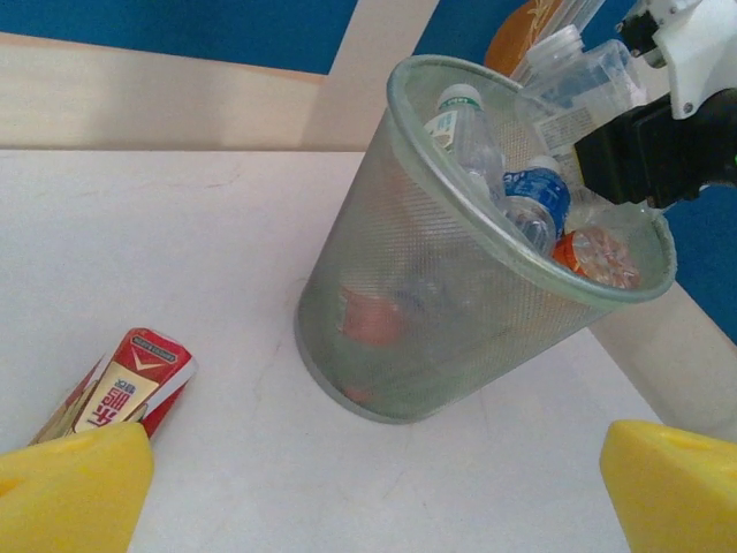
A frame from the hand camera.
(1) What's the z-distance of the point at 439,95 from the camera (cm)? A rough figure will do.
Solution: 42 centimetres
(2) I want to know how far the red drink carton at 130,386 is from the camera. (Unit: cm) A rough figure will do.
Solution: 33 centimetres
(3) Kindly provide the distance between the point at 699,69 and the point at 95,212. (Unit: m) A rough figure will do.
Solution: 0.54 metres
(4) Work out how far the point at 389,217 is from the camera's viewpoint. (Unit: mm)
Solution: 315 millimetres
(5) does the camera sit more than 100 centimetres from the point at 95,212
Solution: no
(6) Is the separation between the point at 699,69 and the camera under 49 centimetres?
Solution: yes
